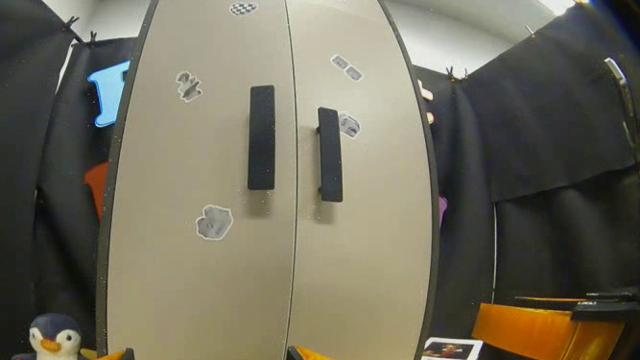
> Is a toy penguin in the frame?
Yes
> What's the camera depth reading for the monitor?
This photo doesn't show any monitor.
